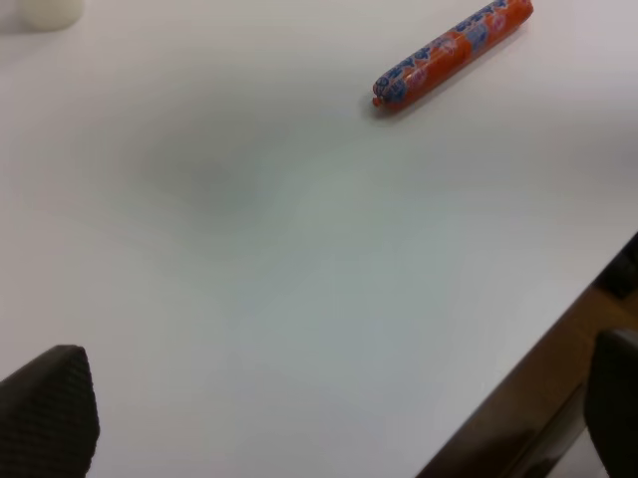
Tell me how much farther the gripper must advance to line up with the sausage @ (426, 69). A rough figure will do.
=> About 14 inches
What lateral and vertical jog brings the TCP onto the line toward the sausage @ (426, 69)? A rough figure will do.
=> Right by 3 inches, up by 0 inches
